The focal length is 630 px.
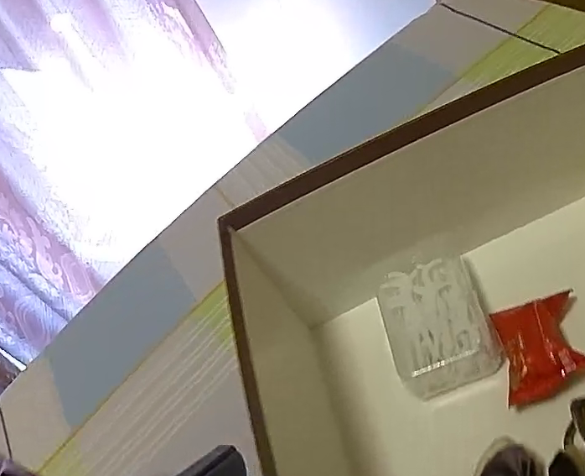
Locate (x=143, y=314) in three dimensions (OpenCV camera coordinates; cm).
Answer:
(-12.6, 6.1, 51.2)

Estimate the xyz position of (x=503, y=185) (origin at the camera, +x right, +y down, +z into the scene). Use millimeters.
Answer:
(126, -33, 362)

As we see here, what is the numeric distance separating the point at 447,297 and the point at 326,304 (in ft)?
0.272

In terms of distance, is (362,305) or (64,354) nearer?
(362,305)

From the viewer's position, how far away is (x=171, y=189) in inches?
59.78

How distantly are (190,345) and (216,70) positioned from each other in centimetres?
107.4

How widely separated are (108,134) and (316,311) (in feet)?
3.587

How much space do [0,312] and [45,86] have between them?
1.703ft

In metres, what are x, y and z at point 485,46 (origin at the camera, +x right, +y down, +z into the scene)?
(0.171, -0.181, 0.541)

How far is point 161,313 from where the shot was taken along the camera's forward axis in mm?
502

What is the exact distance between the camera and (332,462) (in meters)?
0.314

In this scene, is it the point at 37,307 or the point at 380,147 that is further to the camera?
the point at 37,307

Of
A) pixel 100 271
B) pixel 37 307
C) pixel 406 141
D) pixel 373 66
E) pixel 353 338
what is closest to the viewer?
pixel 406 141

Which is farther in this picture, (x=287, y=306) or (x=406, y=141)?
(x=287, y=306)

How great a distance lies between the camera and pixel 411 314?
360mm

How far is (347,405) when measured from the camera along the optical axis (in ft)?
1.208

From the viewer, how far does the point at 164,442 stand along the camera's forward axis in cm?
41.7

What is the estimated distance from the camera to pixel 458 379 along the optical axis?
33.8 centimetres

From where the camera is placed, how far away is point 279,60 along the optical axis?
1.184 metres

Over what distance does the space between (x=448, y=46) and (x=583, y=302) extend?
12.48 inches

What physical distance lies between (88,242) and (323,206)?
122.1 centimetres

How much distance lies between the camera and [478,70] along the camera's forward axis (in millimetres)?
521

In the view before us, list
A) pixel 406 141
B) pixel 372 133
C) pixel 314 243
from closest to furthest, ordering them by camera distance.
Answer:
pixel 406 141, pixel 314 243, pixel 372 133
